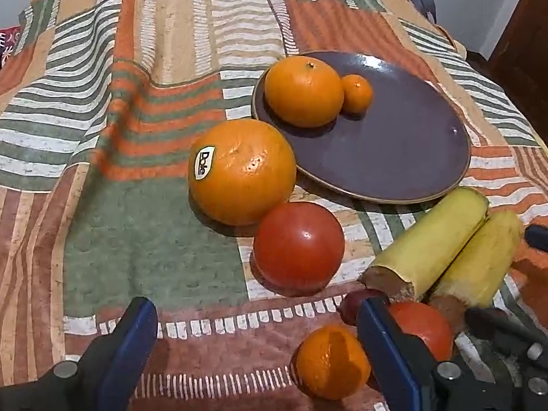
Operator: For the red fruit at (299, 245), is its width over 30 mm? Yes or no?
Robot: yes
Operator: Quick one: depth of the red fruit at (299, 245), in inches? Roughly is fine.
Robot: around 7 in
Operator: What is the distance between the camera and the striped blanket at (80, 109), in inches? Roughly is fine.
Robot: around 10 in
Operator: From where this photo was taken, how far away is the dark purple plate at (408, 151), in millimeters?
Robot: around 263 mm
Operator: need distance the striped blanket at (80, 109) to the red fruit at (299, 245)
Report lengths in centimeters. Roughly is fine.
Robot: around 23 cm
